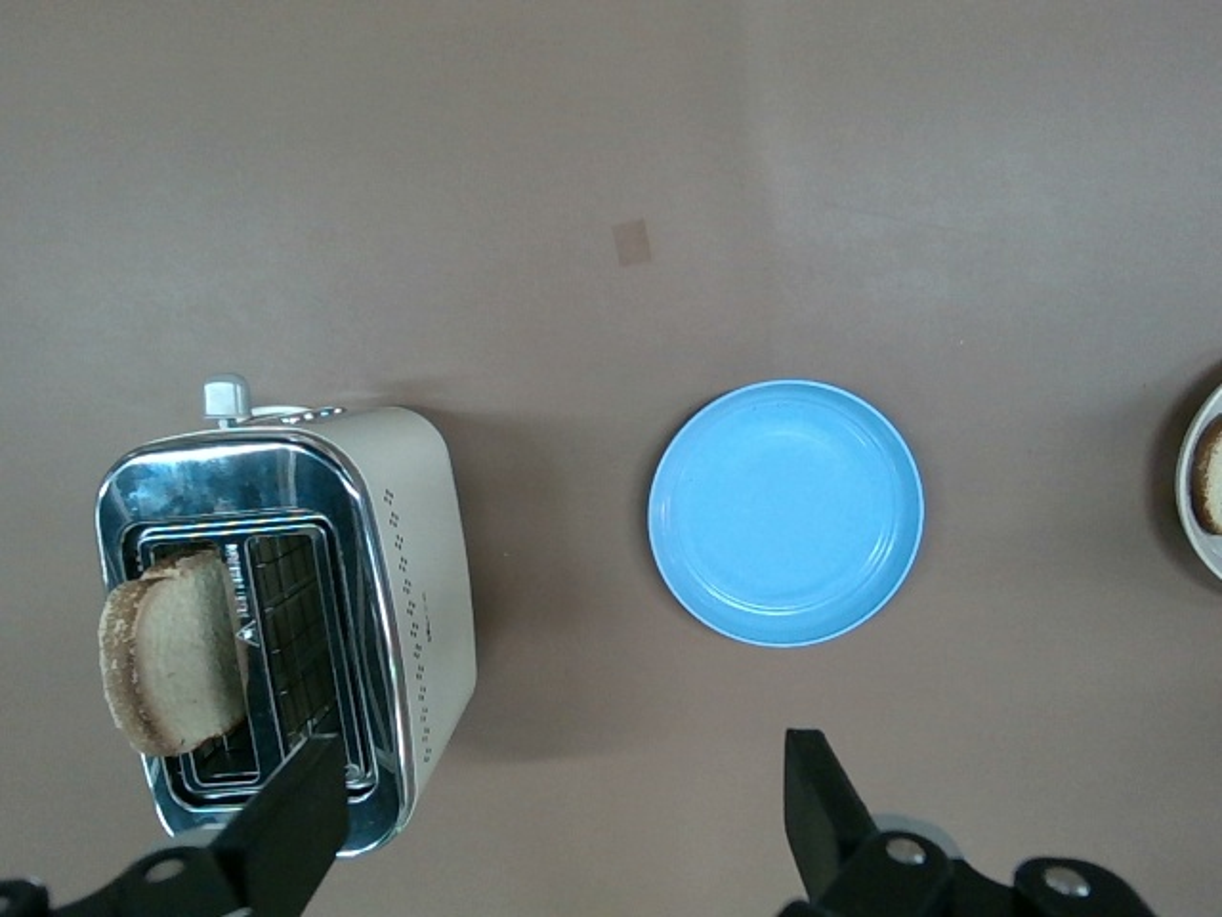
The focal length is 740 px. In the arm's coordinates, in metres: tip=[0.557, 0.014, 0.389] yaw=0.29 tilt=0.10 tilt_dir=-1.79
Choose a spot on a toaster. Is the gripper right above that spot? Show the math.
Toaster: at (325, 505)
Where the gripper would land: (628, 456)
Error right in the picture ≈ -0.150 m
Error up in the picture ≈ 0.007 m (as if seen from straight overhead; perspective puts the point's pixel below the landing spot)
Picture right, in the arm's axes = (cos(yaw), sin(yaw)) = (cos(0.29), sin(0.29)) = (0.958, 0.286)
Picture up, in the arm's axes = (-sin(yaw), cos(yaw)) = (-0.286, 0.958)
Move = error right × picture right + error up × picture up = -0.150 × (0.958, 0.286) + 0.007 × (-0.286, 0.958) = (-0.146, -0.036) m
New position = tip + move = (0.557, 0.014) + (-0.146, -0.036) = (0.411, -0.022) m
Distance to move = √((-0.146)² + (-0.036)²) = 0.150 m
Lined up (within 0.02 m)? 0.150 ≥ 0.02, so no
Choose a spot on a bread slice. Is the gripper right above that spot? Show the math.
Bread slice: at (172, 650)
Where the gripper would land: (628, 456)
Error right in the picture ≈ -0.226 m
Error up in the picture ≈ -0.062 m
Picture right, in the arm's axes = (cos(yaw), sin(yaw)) = (cos(0.29), sin(0.29)) = (0.958, 0.286)
Picture up, in the arm's axes = (-sin(yaw), cos(yaw)) = (-0.286, 0.958)
Move = error right × picture right + error up × picture up = -0.226 × (0.958, 0.286) + (-0.062) × (-0.286, 0.958) = (-0.199, -0.124) m
New position = tip + move = (0.557, 0.014) + (-0.199, -0.124) = (0.358, -0.110) m
Distance to move = √((-0.199)² + (-0.124)²) = 0.234 m
Lined up (within 0.02 m)? 0.234 ≥ 0.02, so no
